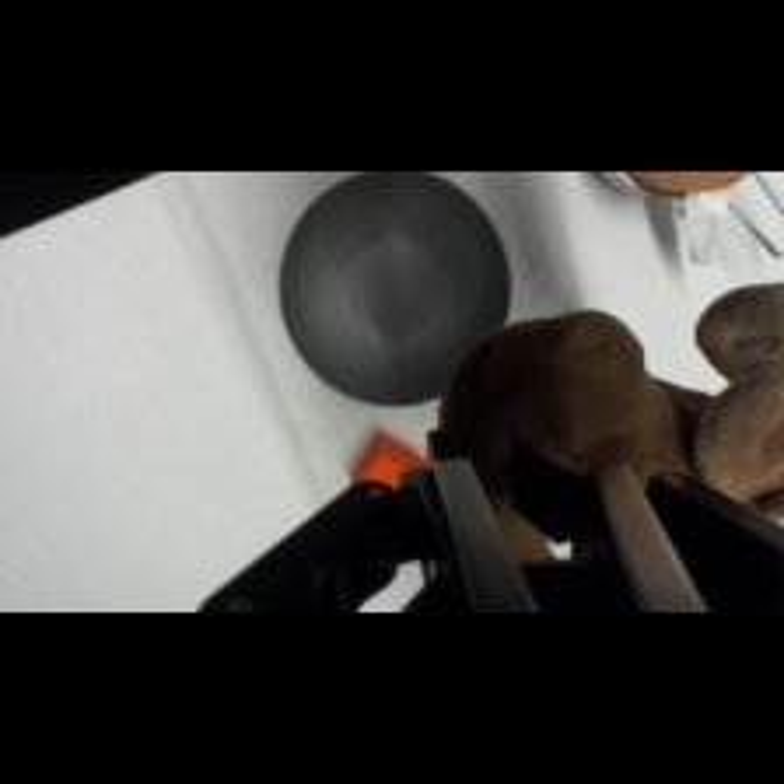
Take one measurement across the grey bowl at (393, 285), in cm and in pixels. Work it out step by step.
Real size ≈ 17.7 cm
Edge pixels: (281, 290), (509, 290)
Size in the image = 509 - 281 = 228 px
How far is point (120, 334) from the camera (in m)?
0.380
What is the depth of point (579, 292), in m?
0.389
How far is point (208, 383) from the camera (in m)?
0.394
